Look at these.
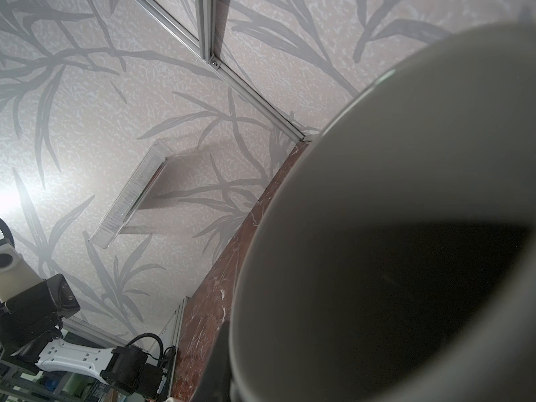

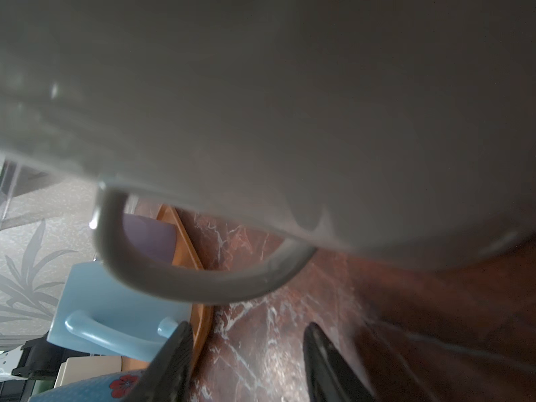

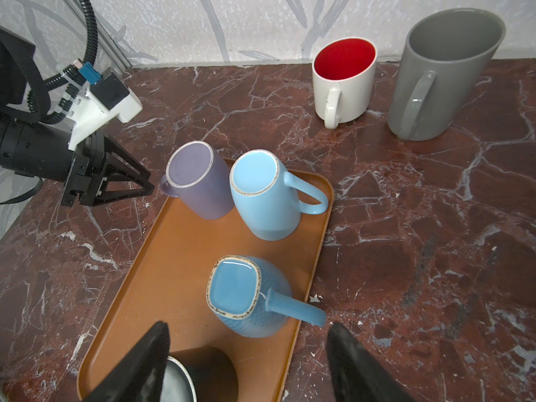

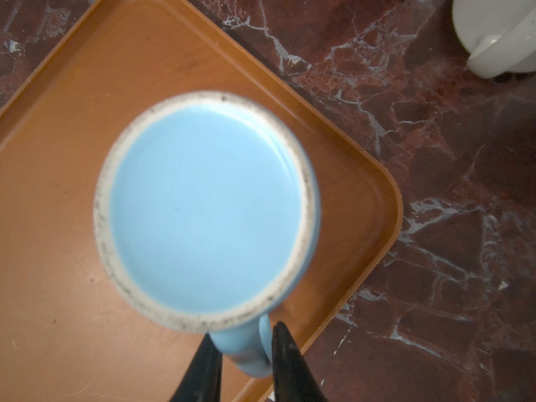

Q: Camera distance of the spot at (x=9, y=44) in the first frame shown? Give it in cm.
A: Roughly 58.3 cm
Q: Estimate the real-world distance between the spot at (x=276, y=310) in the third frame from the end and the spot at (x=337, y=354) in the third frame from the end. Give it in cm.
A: Roughly 6.4 cm
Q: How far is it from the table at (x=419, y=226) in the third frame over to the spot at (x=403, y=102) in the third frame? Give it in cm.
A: Roughly 14.5 cm
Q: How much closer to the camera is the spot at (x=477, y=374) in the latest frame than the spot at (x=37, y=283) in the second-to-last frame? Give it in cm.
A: 23.3 cm
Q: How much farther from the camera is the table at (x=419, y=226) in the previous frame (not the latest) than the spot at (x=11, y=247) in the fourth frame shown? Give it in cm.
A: 14.1 cm
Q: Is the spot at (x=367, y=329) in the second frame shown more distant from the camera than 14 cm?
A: No
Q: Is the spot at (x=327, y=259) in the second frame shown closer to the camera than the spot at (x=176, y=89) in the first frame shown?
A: Yes
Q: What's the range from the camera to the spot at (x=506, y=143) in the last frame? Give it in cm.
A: Roughly 17.2 cm
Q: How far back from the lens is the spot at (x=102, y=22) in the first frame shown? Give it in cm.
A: Roughly 63.1 cm
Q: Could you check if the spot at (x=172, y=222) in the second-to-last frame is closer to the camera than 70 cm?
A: Yes
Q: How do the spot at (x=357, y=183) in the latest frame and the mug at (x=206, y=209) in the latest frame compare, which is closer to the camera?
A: The mug at (x=206, y=209) in the latest frame
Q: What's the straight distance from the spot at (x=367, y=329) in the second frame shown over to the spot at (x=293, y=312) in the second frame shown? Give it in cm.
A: Roughly 4.0 cm
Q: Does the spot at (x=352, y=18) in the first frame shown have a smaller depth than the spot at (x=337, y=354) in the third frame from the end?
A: No
